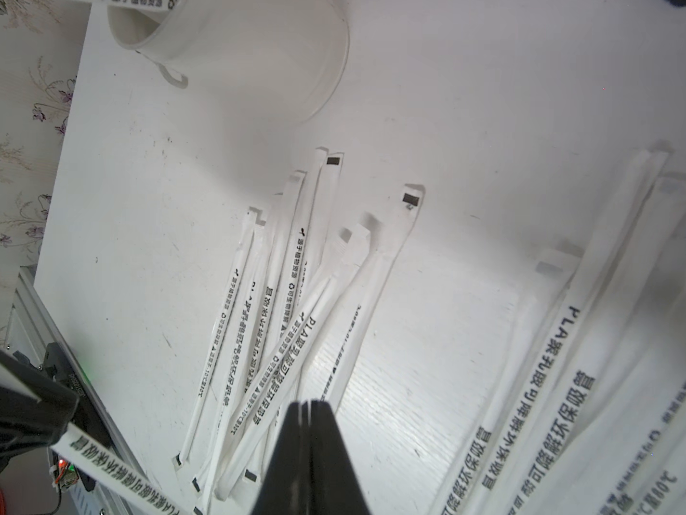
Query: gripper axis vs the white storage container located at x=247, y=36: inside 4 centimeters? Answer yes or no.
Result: No
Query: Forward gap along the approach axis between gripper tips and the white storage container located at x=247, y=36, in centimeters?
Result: 12.7 centimeters
